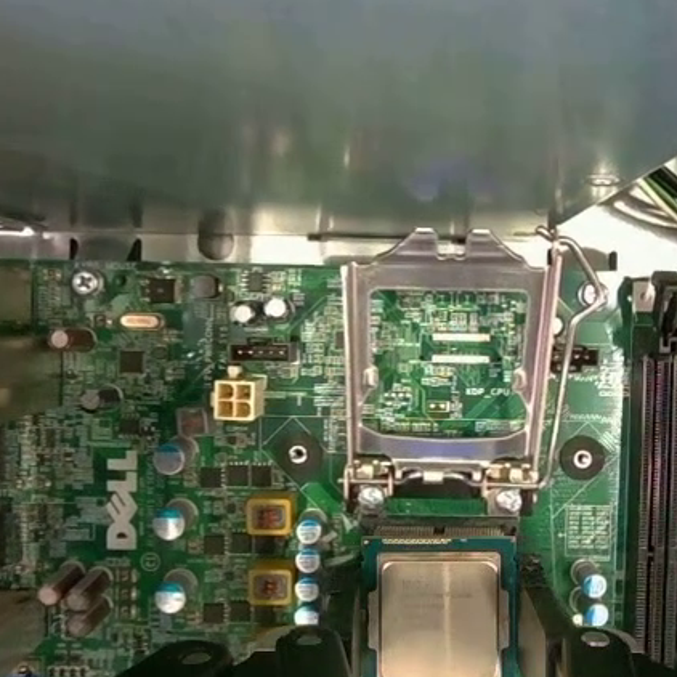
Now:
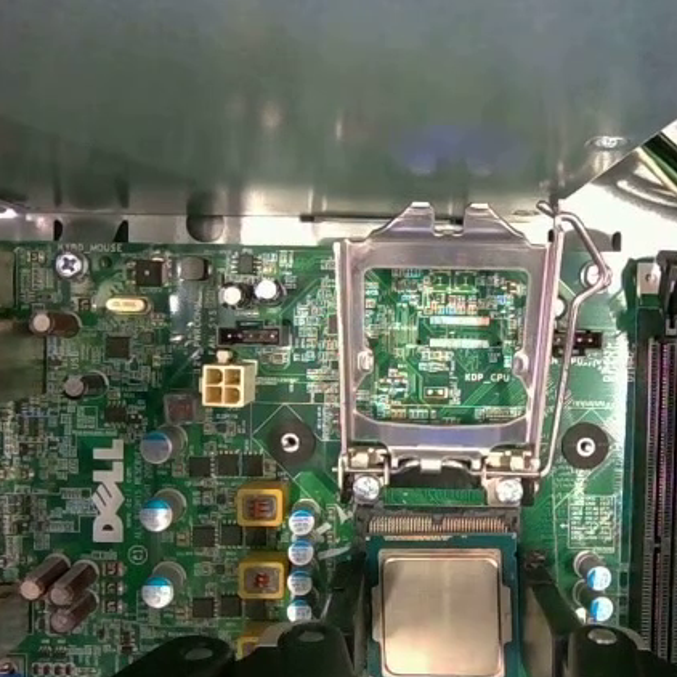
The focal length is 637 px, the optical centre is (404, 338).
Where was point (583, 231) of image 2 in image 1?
[580, 254]
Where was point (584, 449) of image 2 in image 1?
[581, 462]
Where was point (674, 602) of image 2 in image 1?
[667, 609]
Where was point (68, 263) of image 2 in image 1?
[84, 281]
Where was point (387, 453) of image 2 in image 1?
[391, 464]
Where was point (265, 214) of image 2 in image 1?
[274, 233]
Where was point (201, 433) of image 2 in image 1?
[212, 445]
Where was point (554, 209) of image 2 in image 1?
[552, 233]
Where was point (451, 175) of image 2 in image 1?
[453, 196]
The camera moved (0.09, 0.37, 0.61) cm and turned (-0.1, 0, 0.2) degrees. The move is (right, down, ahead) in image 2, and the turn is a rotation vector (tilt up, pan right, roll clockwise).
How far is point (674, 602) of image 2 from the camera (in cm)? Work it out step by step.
Same point in image 1: (667, 609)
Lens distortion: small
Corrected for the turn = (667, 609) rotated by (0.1, 0, -0.2) degrees = (668, 607)
Parallax in x = 668 − 674 = -6 px, too small to triangulate
Depth by eye ≈ 16.0 cm
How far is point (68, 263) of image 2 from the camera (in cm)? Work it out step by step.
Same point in image 1: (84, 281)
Lens distortion: small
Corrected for the turn = (84, 281) rotated by (0.1, 0, -0.2) degrees = (84, 281)
Parallax in y = 281 − 263 = 18 px
Pixels from centre = 281 − 338 = -57 px
Depth = (focal length × move down − pixels from centre × move ahead) ÷ parallax = (637 × 0.37 − (-57) × 0.61) ÷ 18 = (235.69 − (-34.77)) ÷ 18 = 270.46 ÷ 18 = 15.0 cm
